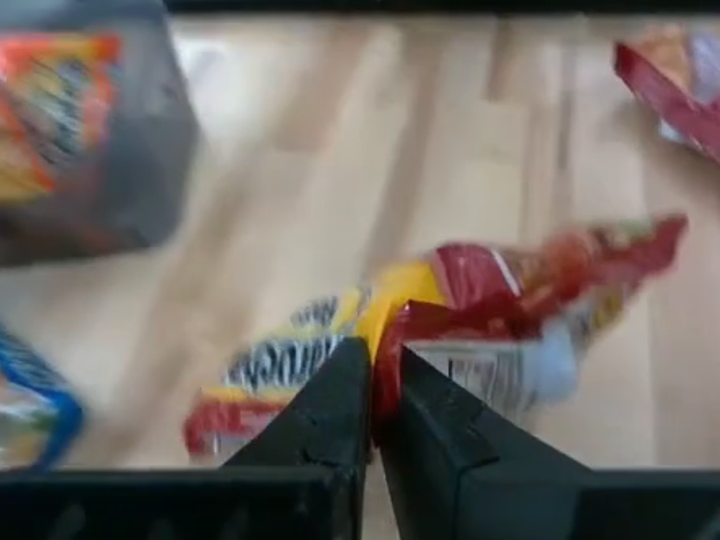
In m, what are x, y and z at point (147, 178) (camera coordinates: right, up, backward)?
(-0.113, 0.048, -0.270)

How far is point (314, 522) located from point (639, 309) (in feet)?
0.792

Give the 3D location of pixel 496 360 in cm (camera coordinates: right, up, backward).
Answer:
(3.1, -2.0, -12.2)

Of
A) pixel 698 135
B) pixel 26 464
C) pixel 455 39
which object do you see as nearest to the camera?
pixel 26 464

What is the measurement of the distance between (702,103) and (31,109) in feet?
1.138

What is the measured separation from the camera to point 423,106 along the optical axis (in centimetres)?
33.8

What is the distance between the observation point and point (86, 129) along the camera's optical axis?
0.975 feet

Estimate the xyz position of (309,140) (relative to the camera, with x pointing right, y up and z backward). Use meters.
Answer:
(-0.033, 0.082, -0.333)

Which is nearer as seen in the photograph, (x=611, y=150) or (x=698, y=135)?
(x=698, y=135)

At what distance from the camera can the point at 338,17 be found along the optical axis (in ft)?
1.361

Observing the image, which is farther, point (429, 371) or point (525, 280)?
point (525, 280)

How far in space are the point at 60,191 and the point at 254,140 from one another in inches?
4.94

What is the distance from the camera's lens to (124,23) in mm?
312

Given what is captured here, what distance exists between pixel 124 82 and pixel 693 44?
319mm

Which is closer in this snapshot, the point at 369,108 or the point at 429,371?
the point at 429,371

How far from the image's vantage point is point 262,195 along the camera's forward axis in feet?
1.015

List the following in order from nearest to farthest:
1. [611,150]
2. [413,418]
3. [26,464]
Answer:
1. [413,418]
2. [26,464]
3. [611,150]

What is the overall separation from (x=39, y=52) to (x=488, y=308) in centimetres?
30.9

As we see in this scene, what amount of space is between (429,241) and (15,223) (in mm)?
219

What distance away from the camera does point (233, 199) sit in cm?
31.0

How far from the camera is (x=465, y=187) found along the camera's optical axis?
0.966 ft

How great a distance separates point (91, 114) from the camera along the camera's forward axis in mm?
301

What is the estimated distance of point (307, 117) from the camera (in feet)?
1.136
